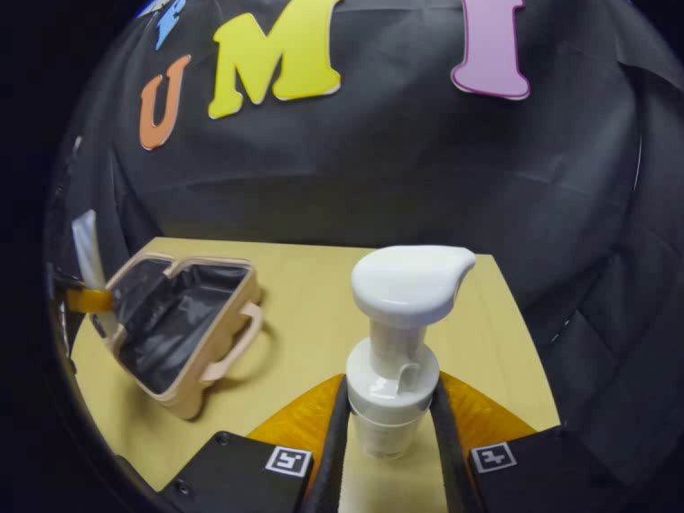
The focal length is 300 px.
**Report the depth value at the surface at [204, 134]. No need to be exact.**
It's 631 millimetres away.

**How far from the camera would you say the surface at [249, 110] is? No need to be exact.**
Somewhere near 584 millimetres.

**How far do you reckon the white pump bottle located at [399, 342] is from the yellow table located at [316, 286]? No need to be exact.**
About 513 millimetres apart.

